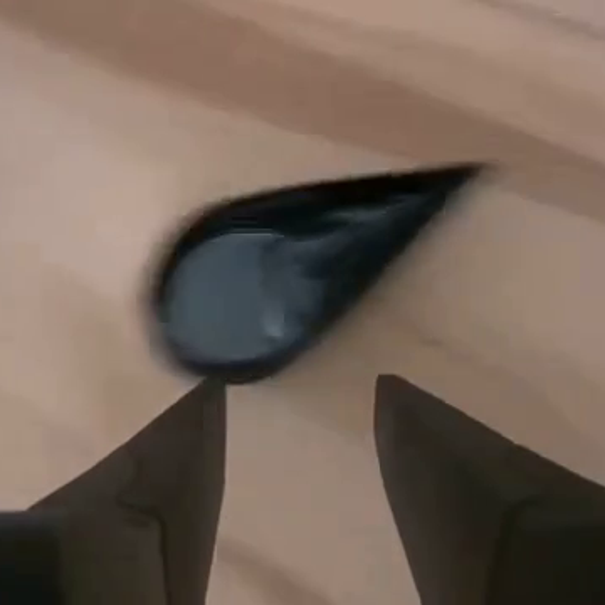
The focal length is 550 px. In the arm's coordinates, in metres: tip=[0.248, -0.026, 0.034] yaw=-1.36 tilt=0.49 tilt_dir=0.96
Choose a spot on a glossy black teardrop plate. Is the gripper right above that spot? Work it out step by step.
Glossy black teardrop plate: pixel (281, 254)
Spot straight below the gripper: (348, 370)
Gap right in the image: about -0.019 m
Gap up in the image: about 0.033 m
Image right, in the arm's axes = (cos(yaw), sin(yaw)) = (cos(-1.36), sin(-1.36)) = (0.209, -0.978)
Image up, in the arm's axes = (-sin(yaw), cos(yaw)) = (0.978, 0.209)
Move = gap right * image right + gap up * image up = -0.019 * (0.209, -0.978) + 0.033 * (0.978, 0.209) = (0.028, 0.025) m
Goal = tip + move = (0.248, -0.026) + (0.028, 0.025) = (0.276, -0.001) m
Length of the move = sqrt(0.028^2 + 0.025^2) = 0.038 m
Lined up (within 0.02 m)? 0.038 >= 0.02, so no
